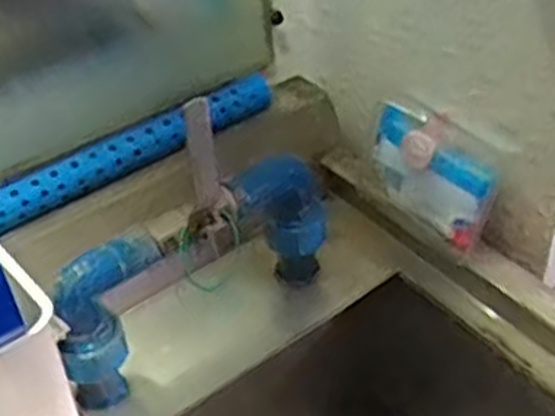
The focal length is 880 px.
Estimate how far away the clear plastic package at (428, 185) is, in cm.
63.5
